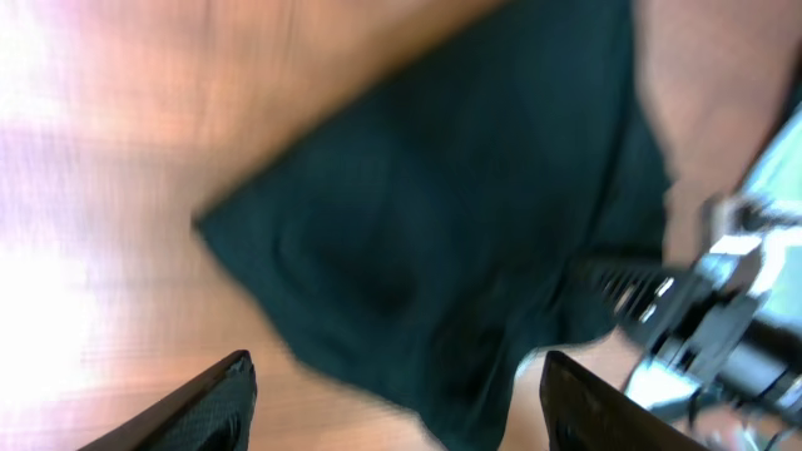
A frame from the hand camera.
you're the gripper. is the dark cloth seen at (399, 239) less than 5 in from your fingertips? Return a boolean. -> False
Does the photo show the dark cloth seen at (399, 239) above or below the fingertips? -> Above
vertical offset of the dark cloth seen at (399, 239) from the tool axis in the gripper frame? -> 2.0 in down
